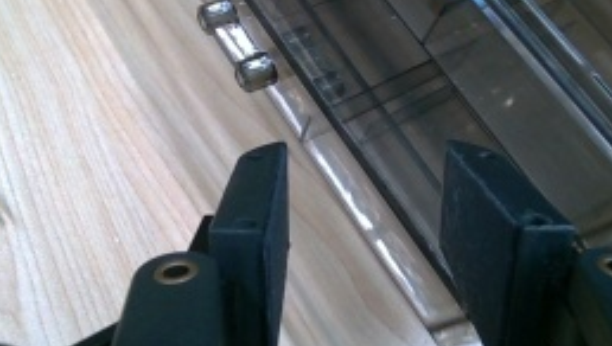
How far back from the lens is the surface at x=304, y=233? 20.2 centimeters.
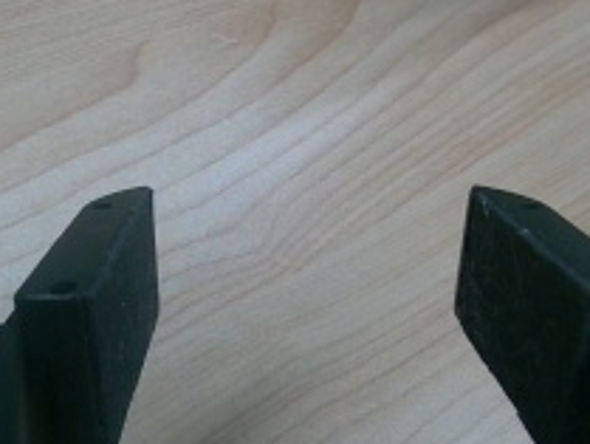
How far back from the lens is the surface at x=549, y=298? 8.3 centimeters.
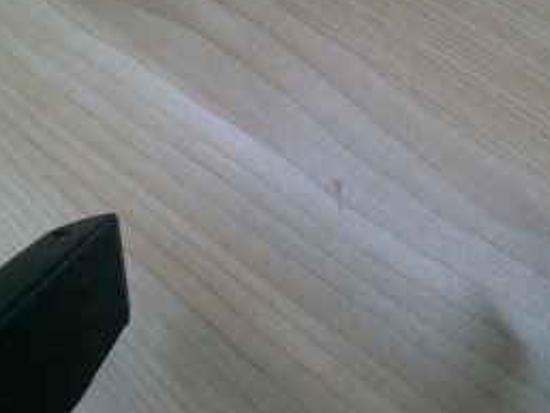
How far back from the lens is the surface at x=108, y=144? 12.8 centimeters.
